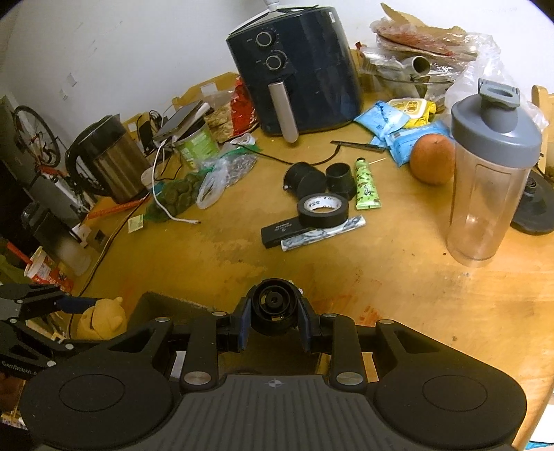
What's the range from the camera to the spot at pixel (147, 196)? Answer: About 65.1 centimetres
Report the depth value at the spot at pixel (373, 47). Answer: About 39.8 centimetres
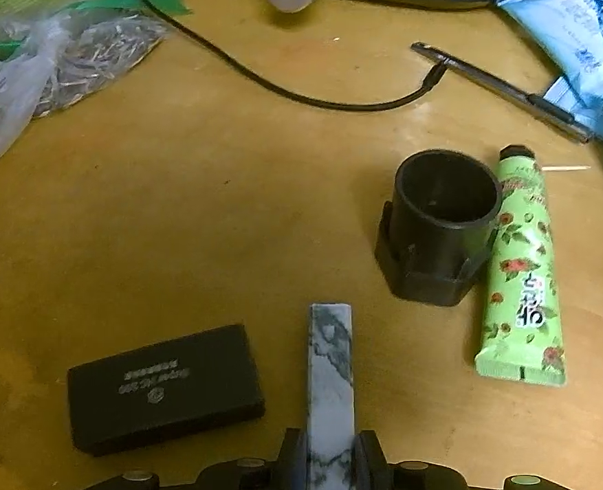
What's the range from the camera to the spot at pixel (404, 227)? Answer: About 17.4 centimetres
Report the depth value at the spot at pixel (325, 264). Answer: About 21.0 centimetres
